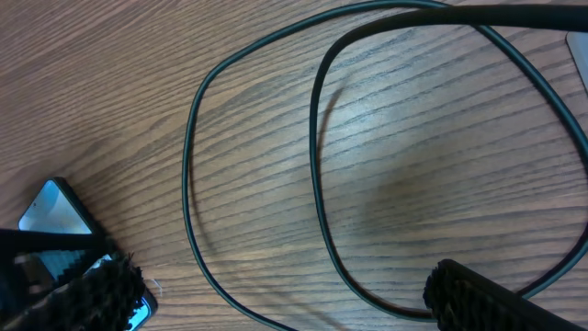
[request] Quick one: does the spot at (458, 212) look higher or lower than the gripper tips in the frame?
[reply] higher
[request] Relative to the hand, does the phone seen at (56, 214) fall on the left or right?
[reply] left
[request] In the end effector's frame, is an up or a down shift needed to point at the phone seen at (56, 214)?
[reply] down
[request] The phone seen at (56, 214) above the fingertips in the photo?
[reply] yes
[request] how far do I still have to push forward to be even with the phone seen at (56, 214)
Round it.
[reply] 6 inches
